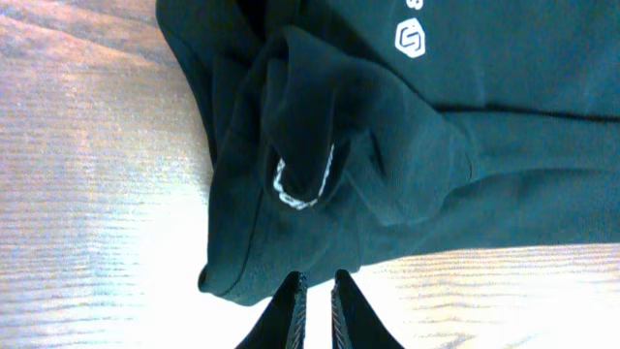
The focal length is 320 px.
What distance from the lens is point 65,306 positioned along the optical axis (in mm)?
171

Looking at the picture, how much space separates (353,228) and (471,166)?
0.09 m

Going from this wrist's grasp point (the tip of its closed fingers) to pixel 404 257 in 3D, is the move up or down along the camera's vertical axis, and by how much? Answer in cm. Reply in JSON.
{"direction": "down", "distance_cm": 2.2}

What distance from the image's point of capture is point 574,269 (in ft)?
0.82

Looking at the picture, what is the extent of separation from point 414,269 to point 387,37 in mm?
155

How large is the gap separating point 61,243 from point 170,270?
58 mm

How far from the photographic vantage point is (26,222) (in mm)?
164

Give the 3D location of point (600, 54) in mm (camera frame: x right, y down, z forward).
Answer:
(205, -86, 222)

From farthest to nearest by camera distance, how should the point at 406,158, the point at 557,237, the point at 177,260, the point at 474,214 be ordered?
the point at 557,237 > the point at 474,214 > the point at 177,260 > the point at 406,158

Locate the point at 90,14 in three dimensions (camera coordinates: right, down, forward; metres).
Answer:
(-0.117, -0.085, 0.164)

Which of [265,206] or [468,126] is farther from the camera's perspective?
[468,126]

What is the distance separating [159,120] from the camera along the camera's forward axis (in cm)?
17.5

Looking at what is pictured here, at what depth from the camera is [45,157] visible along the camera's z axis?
6.45 inches

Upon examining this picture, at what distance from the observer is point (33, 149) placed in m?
0.16

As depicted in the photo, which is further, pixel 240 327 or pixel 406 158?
pixel 240 327

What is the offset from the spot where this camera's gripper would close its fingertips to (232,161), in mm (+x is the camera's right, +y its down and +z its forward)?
(-36, -40, 51)

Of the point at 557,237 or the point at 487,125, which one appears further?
the point at 557,237

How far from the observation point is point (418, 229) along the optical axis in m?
0.20

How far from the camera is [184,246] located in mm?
183

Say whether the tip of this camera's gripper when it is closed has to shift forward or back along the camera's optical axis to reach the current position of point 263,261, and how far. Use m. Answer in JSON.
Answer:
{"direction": "forward", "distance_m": 0.059}

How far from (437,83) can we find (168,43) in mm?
166

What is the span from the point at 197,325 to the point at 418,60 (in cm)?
21.5

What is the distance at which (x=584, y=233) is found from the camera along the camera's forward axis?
9.31 inches

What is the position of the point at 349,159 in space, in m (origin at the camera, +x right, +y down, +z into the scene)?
(0.017, -0.007, 0.146)

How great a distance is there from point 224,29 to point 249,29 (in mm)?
14

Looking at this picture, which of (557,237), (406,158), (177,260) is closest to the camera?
(406,158)

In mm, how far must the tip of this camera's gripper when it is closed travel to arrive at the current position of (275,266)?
66
